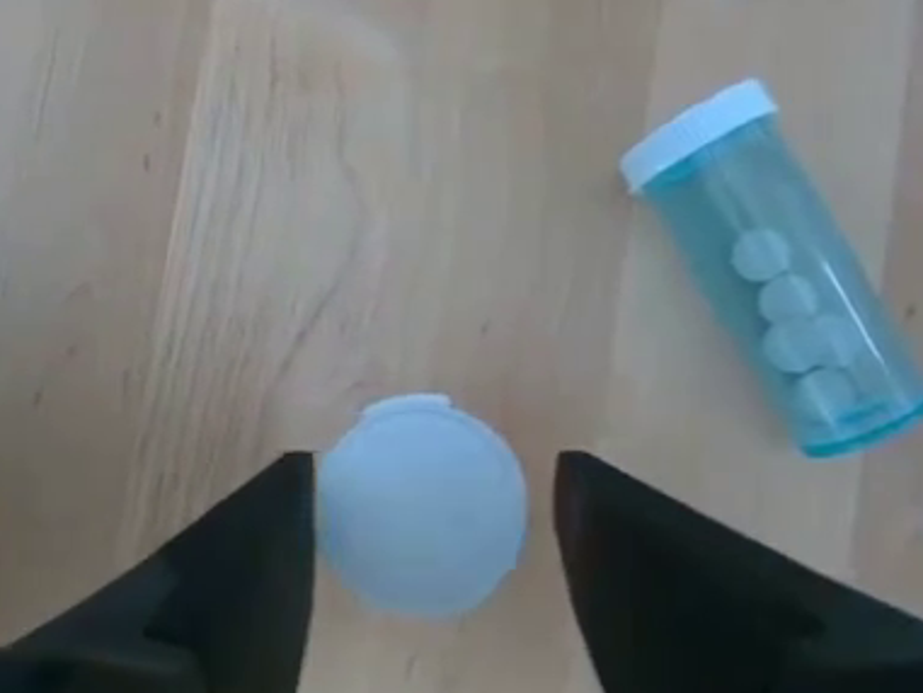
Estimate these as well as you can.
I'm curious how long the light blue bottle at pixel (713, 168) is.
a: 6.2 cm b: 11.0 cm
a

